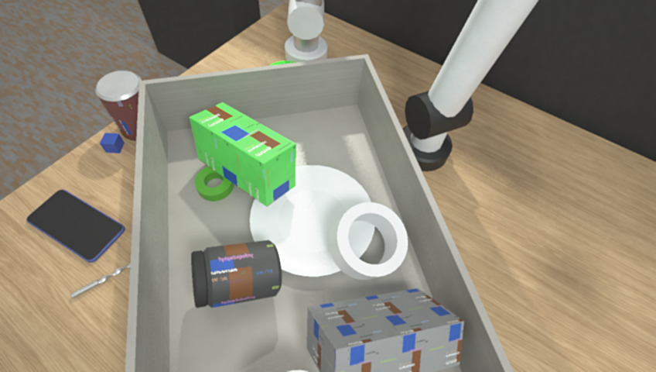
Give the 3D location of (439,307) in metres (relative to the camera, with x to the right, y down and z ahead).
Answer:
(0.142, 0.155, 0.470)

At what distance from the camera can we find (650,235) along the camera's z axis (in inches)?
25.06

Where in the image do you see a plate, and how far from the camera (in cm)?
(312, 220), 61.4 cm

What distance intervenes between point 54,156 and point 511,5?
194.8 centimetres

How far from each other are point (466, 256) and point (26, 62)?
2490 mm

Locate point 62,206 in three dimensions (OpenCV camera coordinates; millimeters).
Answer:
(-436, 34, 604)

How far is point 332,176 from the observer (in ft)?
2.141

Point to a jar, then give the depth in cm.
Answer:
(235, 273), 46.8 cm

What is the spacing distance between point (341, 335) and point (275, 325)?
0.511 feet

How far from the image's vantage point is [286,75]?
0.665 meters

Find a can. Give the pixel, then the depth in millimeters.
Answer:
(121, 100), 608 millimeters

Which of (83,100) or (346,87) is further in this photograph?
(83,100)

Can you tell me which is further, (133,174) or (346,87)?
(346,87)

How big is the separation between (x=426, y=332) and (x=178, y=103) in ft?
1.801

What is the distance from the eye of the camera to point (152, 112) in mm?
626

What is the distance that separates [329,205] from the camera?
2.069 feet

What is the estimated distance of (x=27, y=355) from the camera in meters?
0.491

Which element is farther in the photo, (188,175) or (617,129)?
(617,129)

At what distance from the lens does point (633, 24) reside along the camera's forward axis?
2.024 ft

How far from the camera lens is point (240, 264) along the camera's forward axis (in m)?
0.474
